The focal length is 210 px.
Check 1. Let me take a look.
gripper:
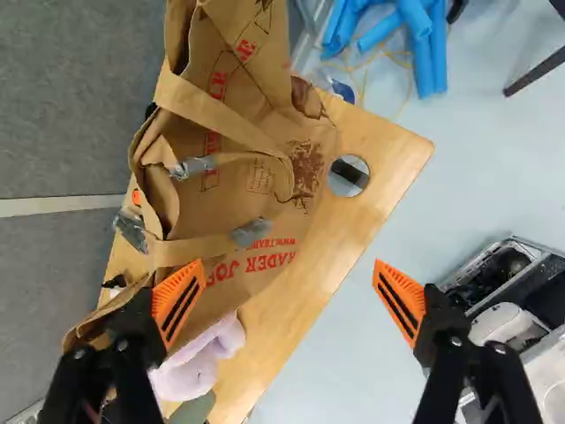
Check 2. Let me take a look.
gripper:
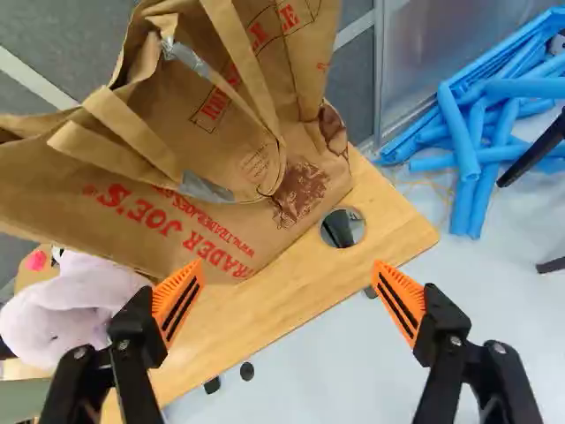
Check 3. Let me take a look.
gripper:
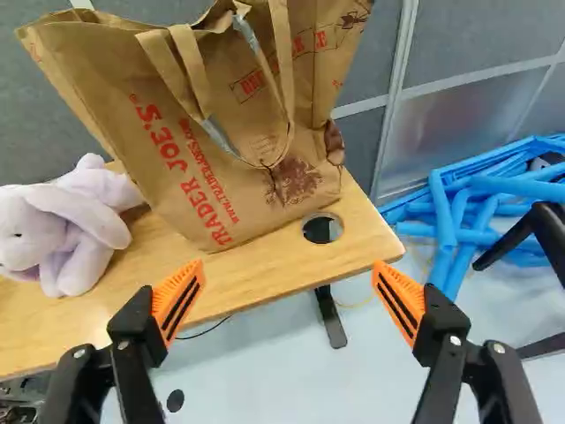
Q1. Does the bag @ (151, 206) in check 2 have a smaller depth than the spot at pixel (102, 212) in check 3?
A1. yes

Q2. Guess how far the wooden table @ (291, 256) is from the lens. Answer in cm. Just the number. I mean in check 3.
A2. 36.4

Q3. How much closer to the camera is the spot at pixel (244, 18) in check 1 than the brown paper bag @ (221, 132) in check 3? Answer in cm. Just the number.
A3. 14.3

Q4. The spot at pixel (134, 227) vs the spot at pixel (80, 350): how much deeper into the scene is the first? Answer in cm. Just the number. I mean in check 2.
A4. 13.5

